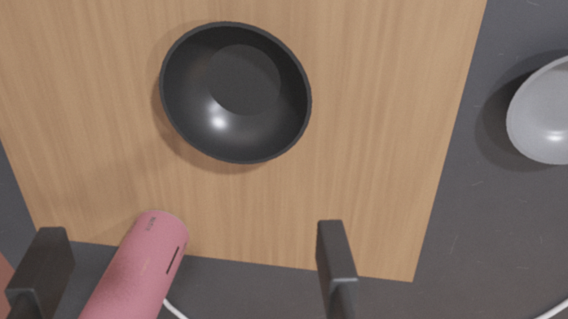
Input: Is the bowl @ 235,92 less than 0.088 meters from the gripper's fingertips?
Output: no
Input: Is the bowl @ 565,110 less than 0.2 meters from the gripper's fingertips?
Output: no
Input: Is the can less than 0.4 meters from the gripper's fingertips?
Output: yes
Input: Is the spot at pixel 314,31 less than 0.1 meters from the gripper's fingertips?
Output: no
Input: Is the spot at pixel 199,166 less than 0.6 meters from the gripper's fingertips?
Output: yes
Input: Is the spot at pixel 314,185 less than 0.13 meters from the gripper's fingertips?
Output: no
